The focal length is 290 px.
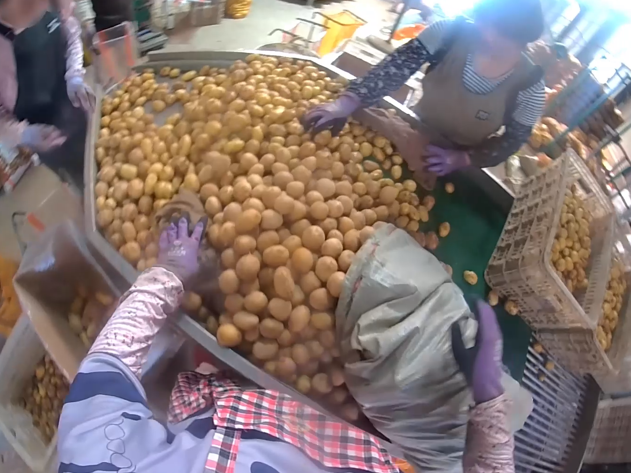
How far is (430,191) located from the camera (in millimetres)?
877

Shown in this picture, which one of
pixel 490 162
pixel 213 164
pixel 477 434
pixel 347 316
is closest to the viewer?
pixel 477 434

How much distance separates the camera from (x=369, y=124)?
882 millimetres

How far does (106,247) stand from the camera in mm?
505

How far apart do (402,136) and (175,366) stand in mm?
1334

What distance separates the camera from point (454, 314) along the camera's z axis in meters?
0.501

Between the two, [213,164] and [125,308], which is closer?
[125,308]

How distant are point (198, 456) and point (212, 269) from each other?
0.401m

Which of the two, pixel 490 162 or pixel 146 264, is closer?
pixel 146 264

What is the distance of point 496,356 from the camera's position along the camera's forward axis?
1.083 feet

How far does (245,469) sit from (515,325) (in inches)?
36.61

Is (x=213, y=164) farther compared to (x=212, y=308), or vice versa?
(x=213, y=164)

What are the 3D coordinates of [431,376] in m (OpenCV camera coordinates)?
(0.194, 0.228, 0.408)

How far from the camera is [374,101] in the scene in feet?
3.008

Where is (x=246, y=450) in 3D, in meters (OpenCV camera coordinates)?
(-0.063, 0.195, 0.204)

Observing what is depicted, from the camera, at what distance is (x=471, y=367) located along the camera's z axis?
1.115 ft

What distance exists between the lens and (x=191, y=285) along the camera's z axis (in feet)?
1.753

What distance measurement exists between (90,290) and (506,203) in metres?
1.582

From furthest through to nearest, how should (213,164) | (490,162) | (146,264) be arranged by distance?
(490,162)
(213,164)
(146,264)

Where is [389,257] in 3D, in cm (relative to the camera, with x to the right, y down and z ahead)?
(13.9, 3.9, 53.1)

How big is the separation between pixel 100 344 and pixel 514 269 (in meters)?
0.941

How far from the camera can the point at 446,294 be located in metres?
0.533

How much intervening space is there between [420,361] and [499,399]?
15.6 cm
